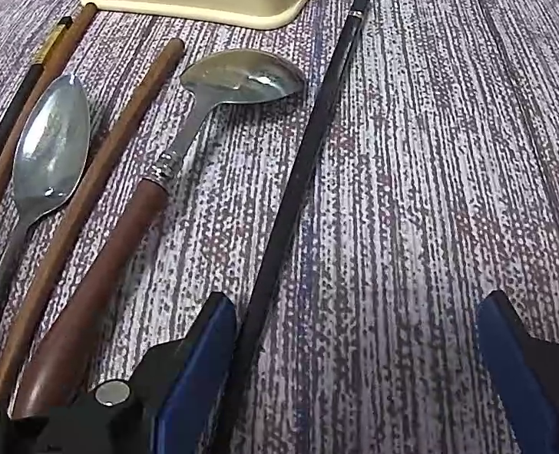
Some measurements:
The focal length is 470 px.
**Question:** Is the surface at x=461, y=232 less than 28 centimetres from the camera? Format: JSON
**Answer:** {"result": true}

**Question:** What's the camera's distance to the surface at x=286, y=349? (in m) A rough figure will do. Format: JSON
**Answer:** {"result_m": 0.13}

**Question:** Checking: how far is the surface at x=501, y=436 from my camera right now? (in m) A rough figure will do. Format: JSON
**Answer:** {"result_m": 0.10}

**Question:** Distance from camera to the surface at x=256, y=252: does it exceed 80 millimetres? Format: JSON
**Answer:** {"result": true}

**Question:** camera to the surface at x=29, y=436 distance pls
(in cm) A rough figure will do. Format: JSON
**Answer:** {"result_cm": 7}

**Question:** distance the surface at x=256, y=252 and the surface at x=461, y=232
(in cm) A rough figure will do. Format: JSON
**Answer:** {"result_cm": 6}

